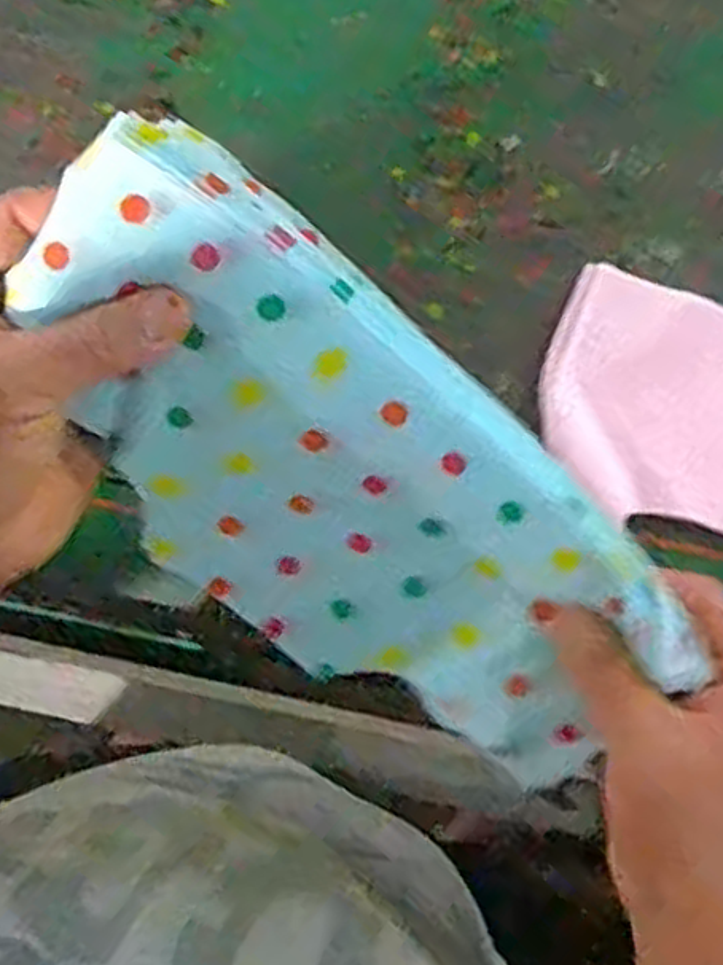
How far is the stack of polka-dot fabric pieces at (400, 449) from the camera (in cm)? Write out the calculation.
Opposite edges: (94, 139), (680, 694)
Actual span ≈ 30.8 cm
Apparent span = √((680 - 94)² + (694 - 139)²) = 807 px
Focal length ≈ 1040 px
Distance from the camera = focal length · actual span / apparent span = 1040 · 30.8 / 807 = 39.7 cm
